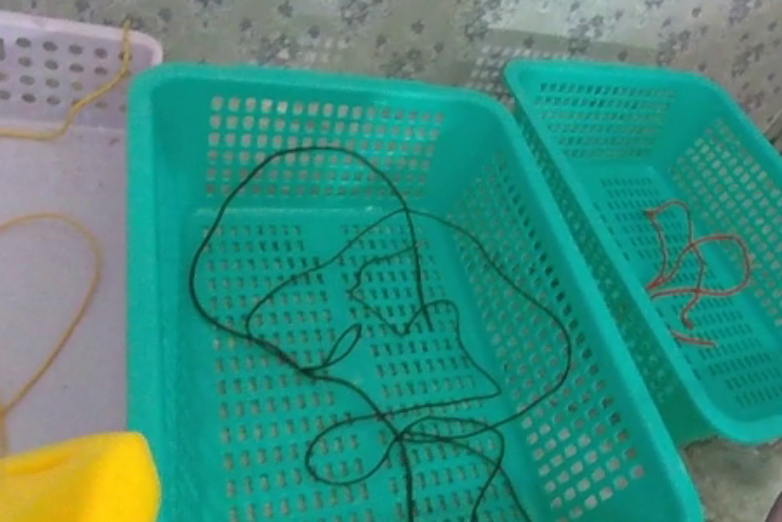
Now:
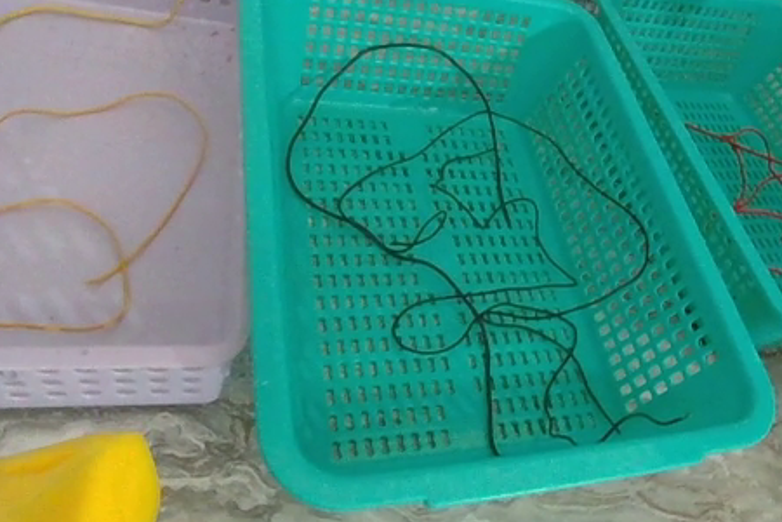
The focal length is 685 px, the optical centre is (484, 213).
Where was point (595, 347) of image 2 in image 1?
[523, 456]
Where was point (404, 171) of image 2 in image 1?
[318, 278]
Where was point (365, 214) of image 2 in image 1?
[277, 330]
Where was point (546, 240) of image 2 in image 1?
[469, 343]
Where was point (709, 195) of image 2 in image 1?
[630, 293]
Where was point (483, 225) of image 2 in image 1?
[403, 331]
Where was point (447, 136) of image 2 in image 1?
[365, 237]
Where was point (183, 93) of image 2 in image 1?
[76, 210]
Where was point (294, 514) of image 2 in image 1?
out of view
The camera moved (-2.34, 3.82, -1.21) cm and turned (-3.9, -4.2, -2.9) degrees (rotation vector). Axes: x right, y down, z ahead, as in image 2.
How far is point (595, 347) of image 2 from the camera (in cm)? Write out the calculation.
Match in image 1: (523, 456)
Lens distortion: small
Without the rotation = (523, 456) rotated by (3.9, 4.2, 2.9) degrees = (561, 409)
Parallax in y = 409 - 347 = 62 px
Pixels from centre = 409 - 213 = 196 px
Depth = (focal length * move down - pixels from centre * move ahead) / parallax = (685 * 3.82 - 196 * (-1.21)) / 62 = (2616.7 - (-237.16)) / 62 = 2853.86 / 62 = 46.0 cm
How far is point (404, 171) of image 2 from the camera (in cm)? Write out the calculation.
Match in image 1: (318, 278)
Lens distortion: small
Without the rotation = (318, 278) rotated by (3.9, 4.2, 2.9) degrees = (369, 224)
Parallax in y = 224 - 171 = 53 px
Pixels from centre = 224 - 213 = 11 px
Depth = (focal length * move down - pixels from centre * move ahead) / parallax = (685 * 3.82 - 11 * (-1.21)) / 53 = (2616.7 - (-13.31)) / 53 = 2630.01 / 53 = 49.6 cm
